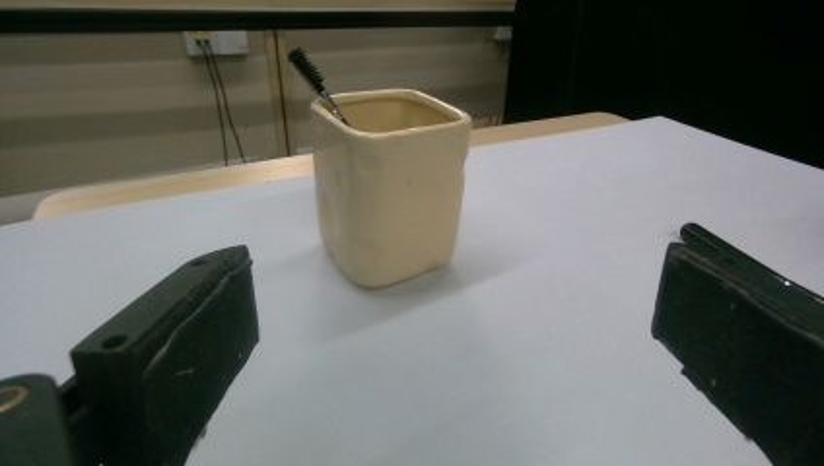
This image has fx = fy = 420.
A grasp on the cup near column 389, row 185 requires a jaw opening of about 94 mm.
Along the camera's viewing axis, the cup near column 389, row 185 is 234 mm out.
